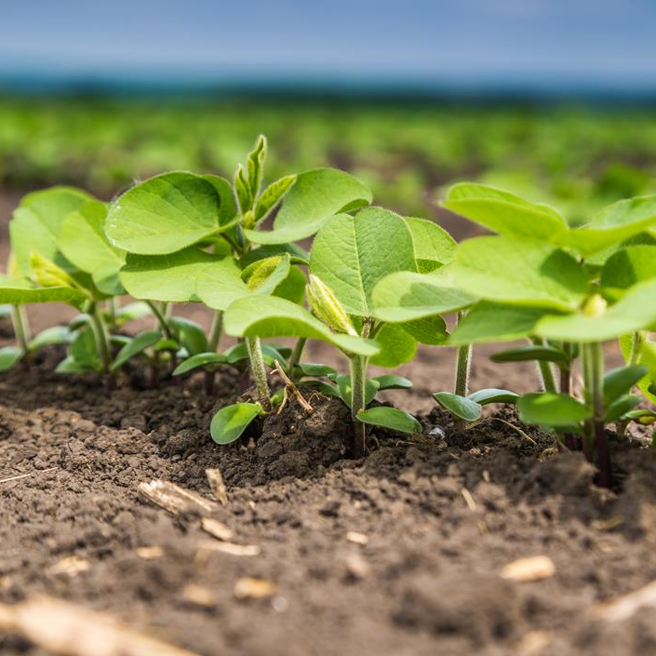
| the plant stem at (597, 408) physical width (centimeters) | 0.3 |
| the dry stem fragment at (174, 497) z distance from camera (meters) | 0.377 |
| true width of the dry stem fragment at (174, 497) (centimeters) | 0.7 |
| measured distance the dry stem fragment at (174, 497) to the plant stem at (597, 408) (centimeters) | 11.8 |
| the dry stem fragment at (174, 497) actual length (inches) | 0.8 |
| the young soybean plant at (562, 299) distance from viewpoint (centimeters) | 34.5 |
